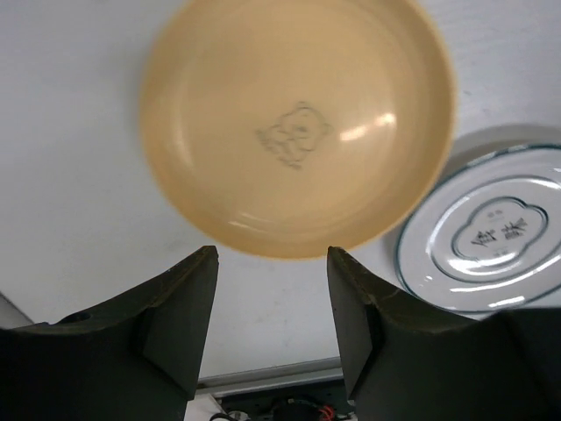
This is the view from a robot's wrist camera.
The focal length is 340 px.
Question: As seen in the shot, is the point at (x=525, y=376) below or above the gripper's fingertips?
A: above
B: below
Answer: B

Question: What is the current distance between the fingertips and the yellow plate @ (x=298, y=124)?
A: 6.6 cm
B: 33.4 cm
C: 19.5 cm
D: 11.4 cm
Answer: D

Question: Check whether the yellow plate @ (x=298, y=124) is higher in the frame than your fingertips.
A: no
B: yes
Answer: B

